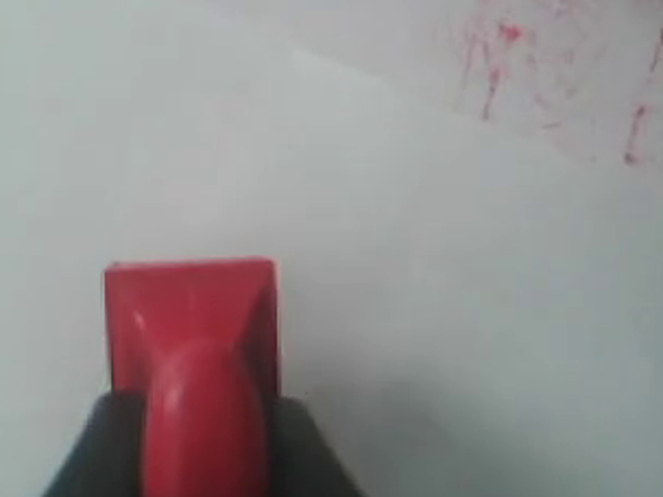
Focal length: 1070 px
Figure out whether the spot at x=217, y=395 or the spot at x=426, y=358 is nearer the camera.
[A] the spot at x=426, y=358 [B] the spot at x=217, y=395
[B] the spot at x=217, y=395

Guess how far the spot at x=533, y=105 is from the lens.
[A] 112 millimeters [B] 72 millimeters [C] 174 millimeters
[C] 174 millimeters

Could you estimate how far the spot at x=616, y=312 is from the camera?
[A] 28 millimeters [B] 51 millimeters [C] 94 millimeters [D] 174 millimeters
[D] 174 millimeters

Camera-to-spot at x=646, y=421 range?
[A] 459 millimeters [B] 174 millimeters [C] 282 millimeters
[B] 174 millimeters

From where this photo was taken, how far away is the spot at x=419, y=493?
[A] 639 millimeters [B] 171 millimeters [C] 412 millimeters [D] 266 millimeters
[B] 171 millimeters

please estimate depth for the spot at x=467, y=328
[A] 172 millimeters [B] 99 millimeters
[A] 172 millimeters

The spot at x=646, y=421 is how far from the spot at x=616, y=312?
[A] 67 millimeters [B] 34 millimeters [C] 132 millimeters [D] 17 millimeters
[D] 17 millimeters

